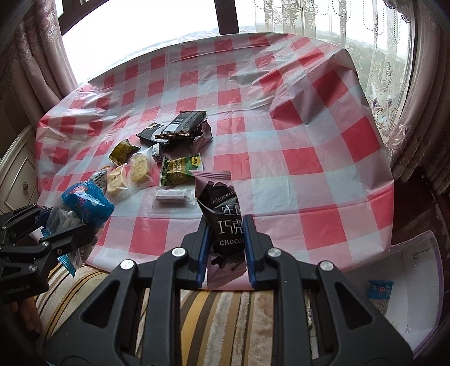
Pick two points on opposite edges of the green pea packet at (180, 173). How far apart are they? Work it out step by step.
Real size ≈ 4.1 cm
Edge pixels: (179, 157), (182, 183)
Size in the image = sqrt((182 - 179)^2 + (183 - 157)^2) = 26 px
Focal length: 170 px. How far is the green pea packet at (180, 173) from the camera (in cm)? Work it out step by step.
Distance from the camera = focal length * real size / size in the image = 170 * 4.1 / 26 = 26.8 cm
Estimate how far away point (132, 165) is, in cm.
27.9
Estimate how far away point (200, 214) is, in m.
0.219
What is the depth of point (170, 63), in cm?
45.8
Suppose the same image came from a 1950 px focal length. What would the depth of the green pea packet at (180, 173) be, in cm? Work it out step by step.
Distance from the camera = focal length * real size / size in the image = 1950 * 4.1 / 26 = 307.5 cm
